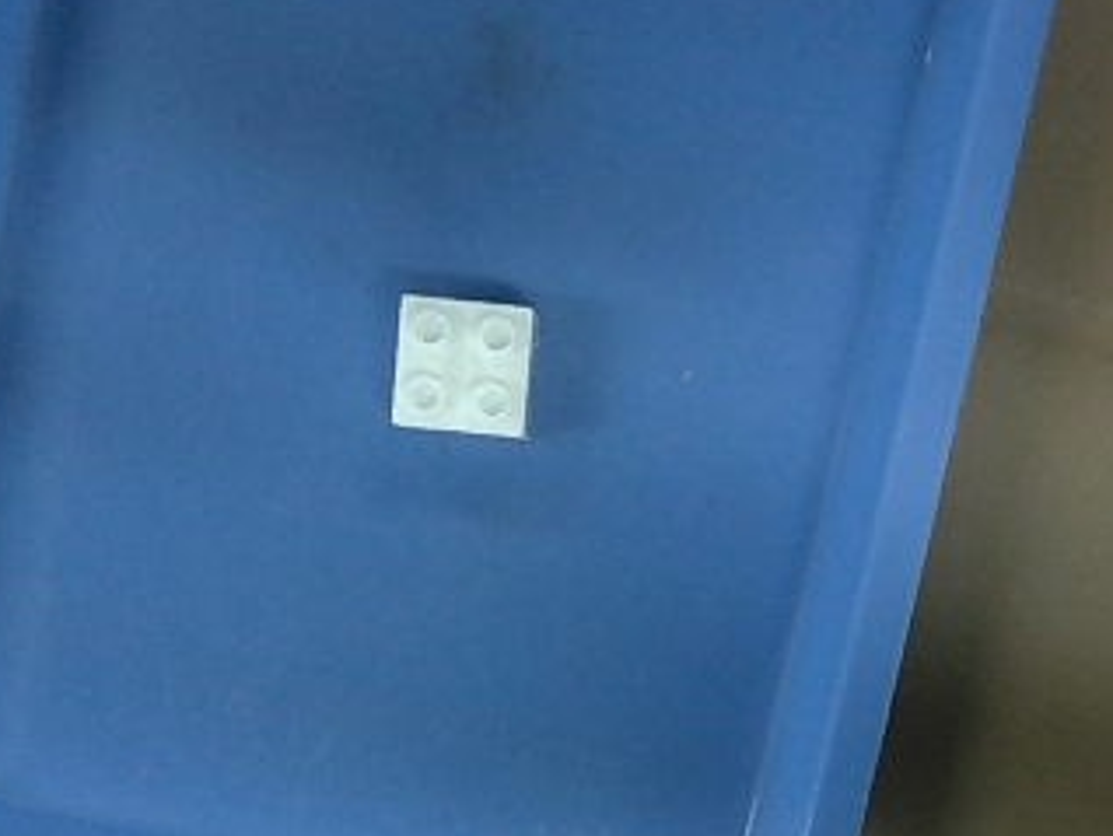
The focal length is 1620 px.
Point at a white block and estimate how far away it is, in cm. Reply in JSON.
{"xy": [467, 351], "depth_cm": 39.5}
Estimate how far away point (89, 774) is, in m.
0.416
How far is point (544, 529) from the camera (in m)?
0.420
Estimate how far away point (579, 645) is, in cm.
42.4
